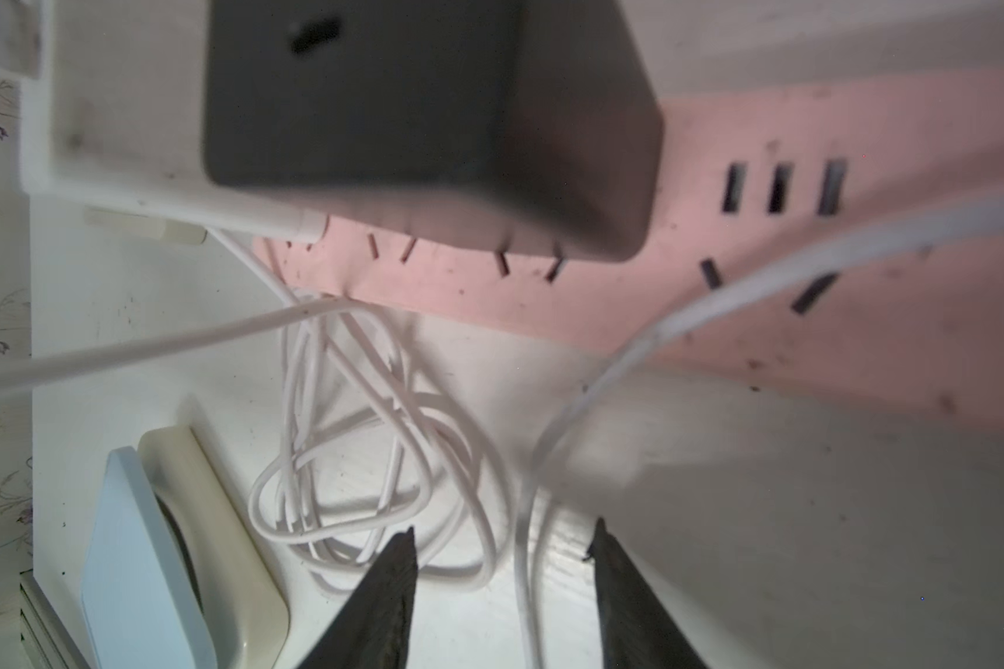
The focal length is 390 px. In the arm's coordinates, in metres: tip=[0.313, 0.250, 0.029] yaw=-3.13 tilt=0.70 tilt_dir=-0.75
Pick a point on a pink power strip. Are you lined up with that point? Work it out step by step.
Pink power strip: at (929, 333)
Where the gripper would land if lowered vertically: (542, 517)
Offset right in the image ≈ 0.071 m
Offset up in the image ≈ 0.051 m
Image right, in the arm's axes = (cos(yaw), sin(yaw)) = (cos(-3.13), sin(-3.13)) = (-1.000, -0.012)
Image up, in the arm's axes = (-sin(yaw), cos(yaw)) = (0.012, -1.000)
Move = offset right × image right + offset up × image up = 0.071 × (-1.000, -0.012) + 0.051 × (0.012, -1.000) = (-0.070, -0.052) m
New position = tip + move = (0.313, 0.250) + (-0.070, -0.052) = (0.243, 0.198) m
Length of the move = √((-0.070)² + (-0.052)²) = 0.087 m
Lined up (within 0.02 m)? 0.087 ≥ 0.02, so no
